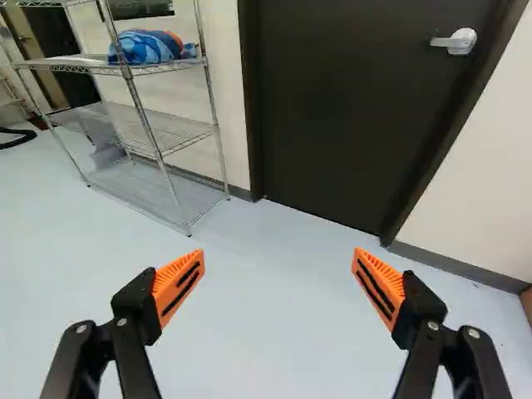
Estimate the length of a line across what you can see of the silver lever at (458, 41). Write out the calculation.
Actual span ≈ 13.7 cm
Opposite edges: (431, 41), (475, 41)
Span in the image = 475 - 431 = 44 px
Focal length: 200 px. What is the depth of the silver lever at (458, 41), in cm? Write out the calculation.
Depth = focal length * actual span / span in the image = 200 * 13.7 / 44 = 62.3 cm
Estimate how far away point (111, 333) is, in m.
0.097
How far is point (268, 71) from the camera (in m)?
0.970
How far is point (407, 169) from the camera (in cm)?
96.1
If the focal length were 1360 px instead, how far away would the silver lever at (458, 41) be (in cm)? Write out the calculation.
Depth = focal length * actual span / span in the image = 1360 * 13.7 / 44 = 423.5 cm
